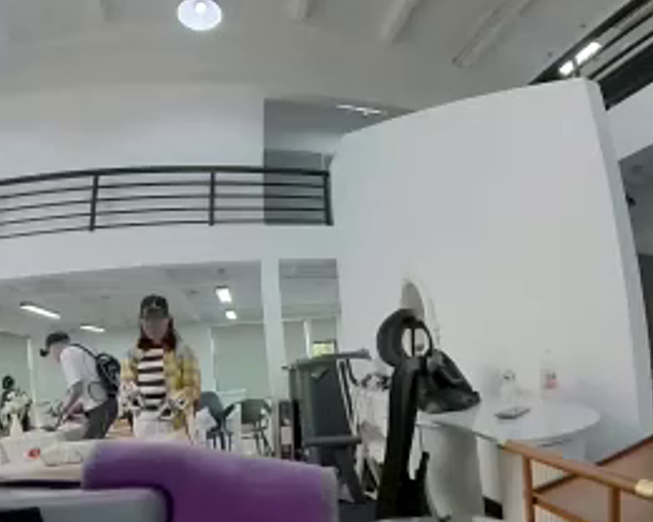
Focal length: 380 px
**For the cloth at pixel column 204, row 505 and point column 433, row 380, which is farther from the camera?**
Point column 433, row 380.

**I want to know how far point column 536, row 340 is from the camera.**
About 1.36 m.

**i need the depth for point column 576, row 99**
About 1.18 m.

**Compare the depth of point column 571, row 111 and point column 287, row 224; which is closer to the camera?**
Point column 571, row 111.

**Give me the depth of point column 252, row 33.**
About 5.25 m.

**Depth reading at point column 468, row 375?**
About 1.84 m.

